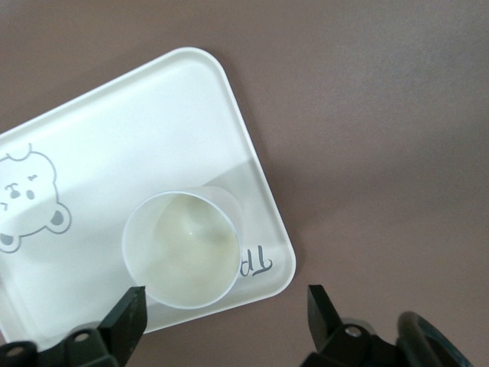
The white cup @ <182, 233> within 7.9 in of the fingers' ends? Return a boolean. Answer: True
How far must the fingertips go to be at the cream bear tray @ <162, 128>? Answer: Estimated at 15.8 cm.
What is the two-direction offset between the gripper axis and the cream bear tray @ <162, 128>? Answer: Go 6.2 cm left and 9.8 cm up.
